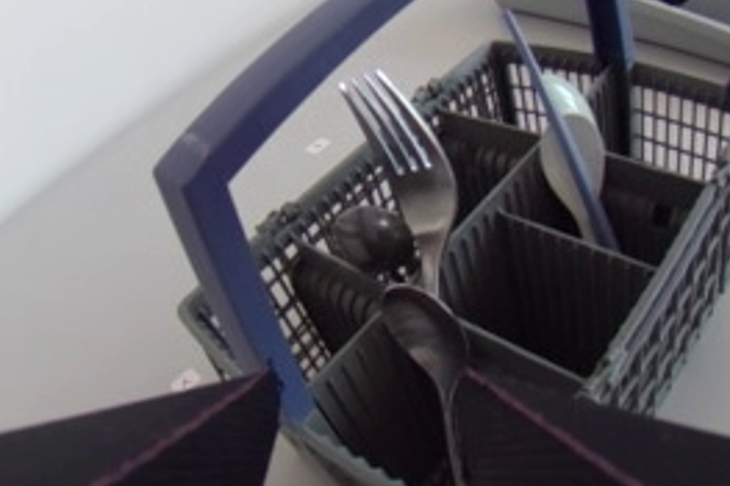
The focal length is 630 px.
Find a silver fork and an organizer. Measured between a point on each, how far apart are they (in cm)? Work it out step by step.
Silver fork: at (401, 137), depth: about 20.6 cm
Organizer: at (578, 312), depth: about 23.6 cm
Offset in the image plane: about 9.6 cm
Depth offset = 23.6 - 20.6 = 3.0 cm
Distance = sqrt(offset in the image plane^2 + depth offset^2) = sqrt(9.6^2 + 3.0^2) = 10.1 cm
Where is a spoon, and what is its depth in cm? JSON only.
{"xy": [420, 320], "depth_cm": 19.6}
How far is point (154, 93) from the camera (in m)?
0.69
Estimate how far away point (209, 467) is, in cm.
7.7
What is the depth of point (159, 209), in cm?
52.4
